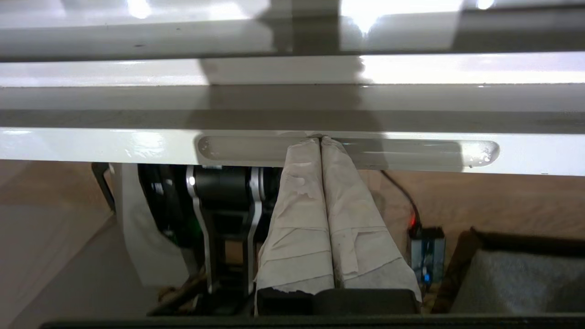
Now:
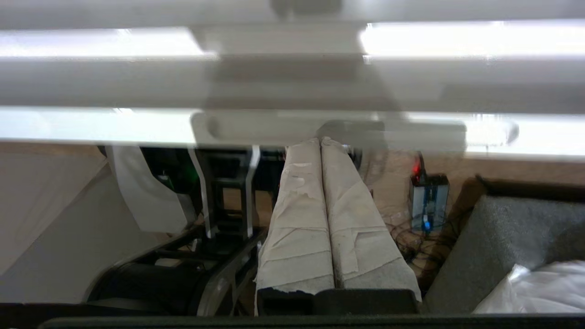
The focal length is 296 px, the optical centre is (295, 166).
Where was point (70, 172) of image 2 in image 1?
[76, 222]
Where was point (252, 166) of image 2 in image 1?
[254, 223]
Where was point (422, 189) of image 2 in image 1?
[419, 242]
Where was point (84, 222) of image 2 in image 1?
[86, 274]
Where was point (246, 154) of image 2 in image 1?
[249, 211]
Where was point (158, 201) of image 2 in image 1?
[162, 256]
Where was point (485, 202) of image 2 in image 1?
[481, 257]
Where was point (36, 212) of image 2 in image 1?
[40, 264]
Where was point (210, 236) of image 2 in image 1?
[211, 292]
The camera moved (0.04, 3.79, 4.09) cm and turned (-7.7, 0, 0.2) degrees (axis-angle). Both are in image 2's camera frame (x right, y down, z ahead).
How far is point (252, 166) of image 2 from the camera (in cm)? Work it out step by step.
In image 1: (254, 223)
Lens distortion: small
Corrected for the turn = (254, 223) rotated by (7.7, 0, -0.2) degrees = (255, 183)
Shift in y = 183 - 166 = 17 px
Pixels from centre = 183 - 166 = 17 px
Depth = (focal length * move down - pixels from centre * move ahead) / shift = (296 * 3.79 - 17 * 4.09) / 17 = (1121.84 - 69.53) / 17 = 1052.31 / 17 = 61.9 cm
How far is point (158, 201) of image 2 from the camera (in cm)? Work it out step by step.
In image 1: (162, 256)
Lens distortion: small
Corrected for the turn = (162, 256) rotated by (7.7, 0, -0.2) degrees = (166, 214)
Shift in y = 214 - 201 = 13 px
Pixels from centre = 214 - 166 = 48 px
Depth = (focal length * move down - pixels from centre * move ahead) / shift = (296 * 3.79 - 48 * 4.09) / 13 = (1121.84 - 196.32) / 13 = 925.52 / 13 = 71.2 cm
